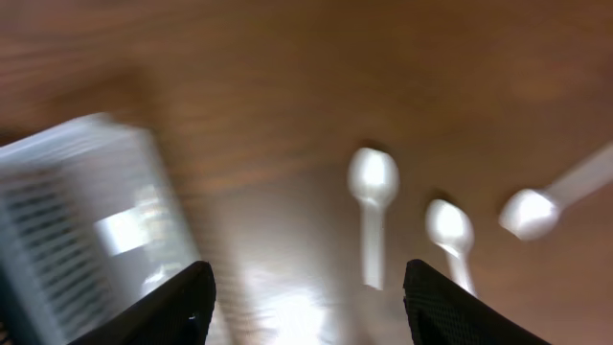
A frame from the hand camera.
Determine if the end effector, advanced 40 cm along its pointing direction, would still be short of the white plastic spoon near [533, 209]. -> no
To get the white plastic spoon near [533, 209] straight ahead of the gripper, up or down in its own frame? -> down
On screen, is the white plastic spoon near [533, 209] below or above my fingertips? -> above
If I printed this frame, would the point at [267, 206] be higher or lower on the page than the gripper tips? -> higher
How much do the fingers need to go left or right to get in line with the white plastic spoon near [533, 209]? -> right by 269 mm
